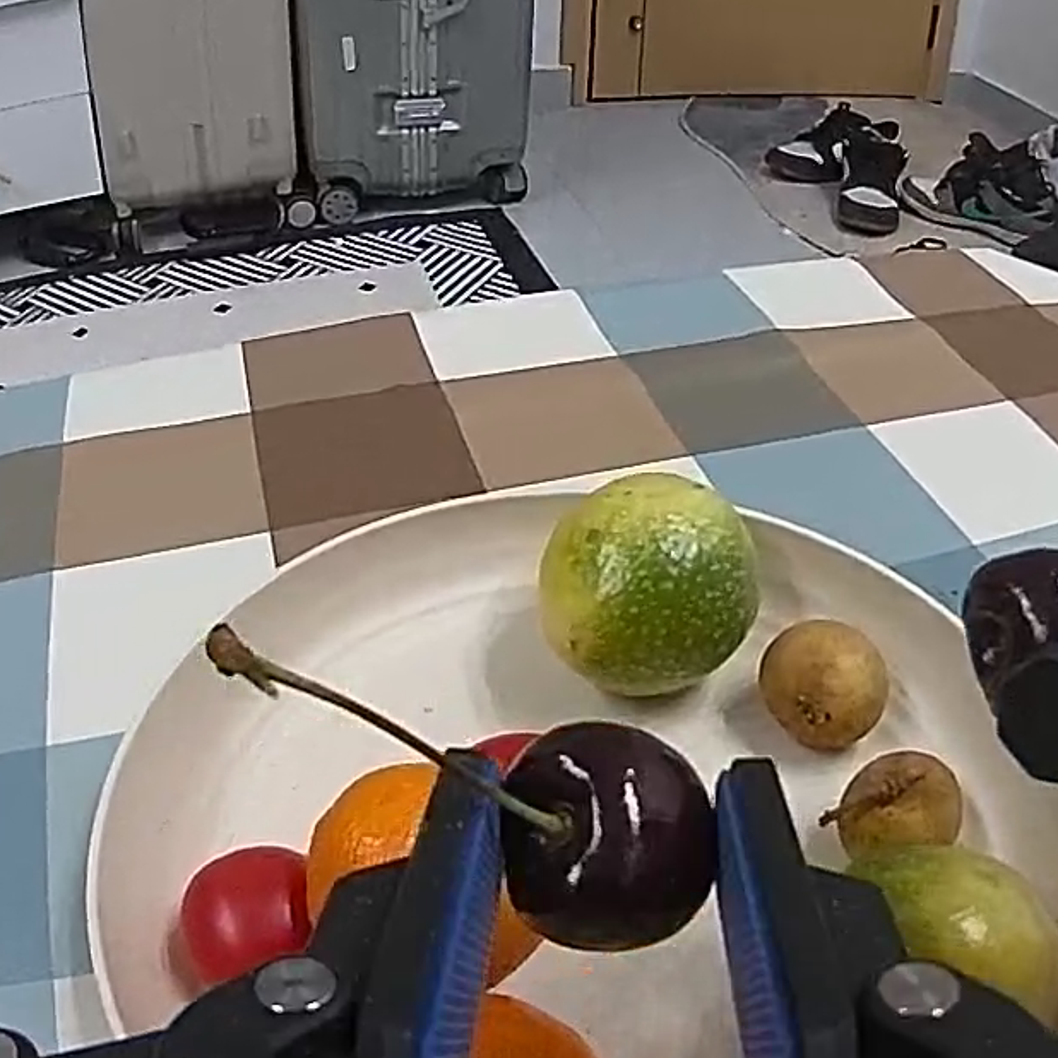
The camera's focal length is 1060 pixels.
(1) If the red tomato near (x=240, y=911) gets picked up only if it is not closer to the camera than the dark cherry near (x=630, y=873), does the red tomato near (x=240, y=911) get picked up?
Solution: Yes.
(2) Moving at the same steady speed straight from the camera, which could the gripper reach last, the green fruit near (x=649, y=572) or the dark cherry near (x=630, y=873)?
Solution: The green fruit.
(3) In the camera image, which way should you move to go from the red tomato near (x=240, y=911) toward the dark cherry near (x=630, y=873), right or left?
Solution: Right.
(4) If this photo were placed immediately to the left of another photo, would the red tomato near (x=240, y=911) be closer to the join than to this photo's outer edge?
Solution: No.
